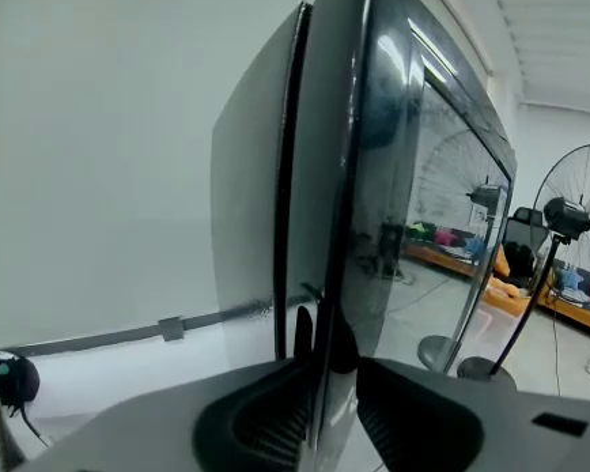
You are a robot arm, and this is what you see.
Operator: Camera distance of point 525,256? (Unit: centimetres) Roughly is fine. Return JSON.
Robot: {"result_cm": 126}
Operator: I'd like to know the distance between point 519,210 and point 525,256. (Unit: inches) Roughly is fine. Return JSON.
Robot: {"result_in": 20}
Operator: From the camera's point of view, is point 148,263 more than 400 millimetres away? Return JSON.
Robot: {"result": true}
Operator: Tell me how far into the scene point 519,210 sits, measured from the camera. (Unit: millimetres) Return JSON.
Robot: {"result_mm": 1365}
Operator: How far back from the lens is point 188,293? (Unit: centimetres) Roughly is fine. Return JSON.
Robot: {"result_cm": 66}
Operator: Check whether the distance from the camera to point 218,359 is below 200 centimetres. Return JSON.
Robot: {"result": true}
